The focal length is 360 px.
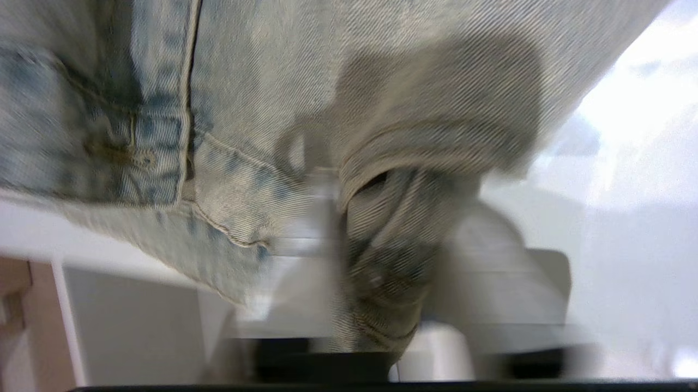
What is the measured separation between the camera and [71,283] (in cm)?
32.8

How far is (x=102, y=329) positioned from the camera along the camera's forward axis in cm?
35.4

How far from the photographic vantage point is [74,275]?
330 mm

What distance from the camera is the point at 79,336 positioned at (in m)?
0.335
